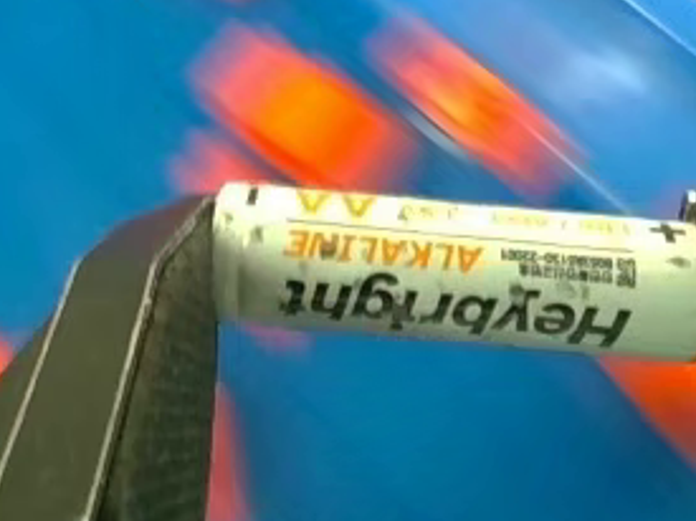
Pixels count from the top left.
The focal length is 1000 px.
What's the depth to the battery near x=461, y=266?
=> 9.5cm
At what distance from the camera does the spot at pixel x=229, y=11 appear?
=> 22.8cm
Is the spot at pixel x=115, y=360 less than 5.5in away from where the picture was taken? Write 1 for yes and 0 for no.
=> 1
